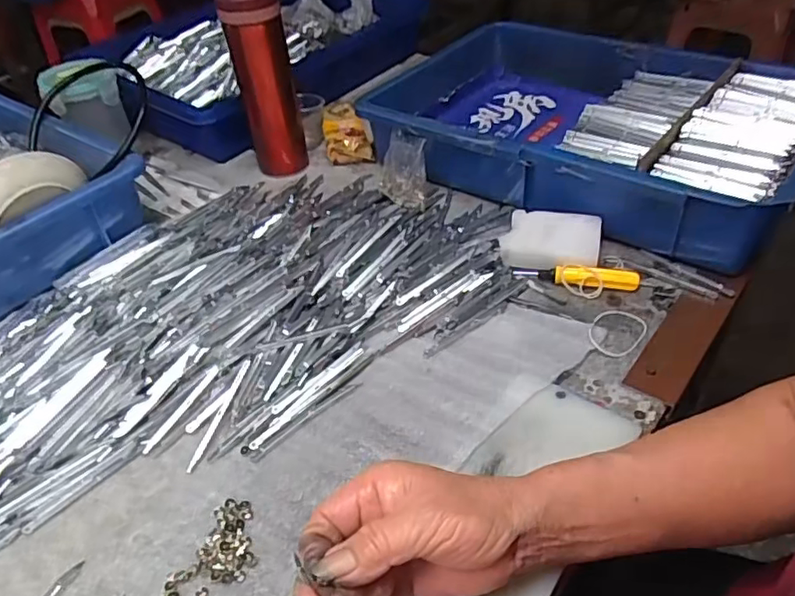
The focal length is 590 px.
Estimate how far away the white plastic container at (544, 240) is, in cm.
53.7
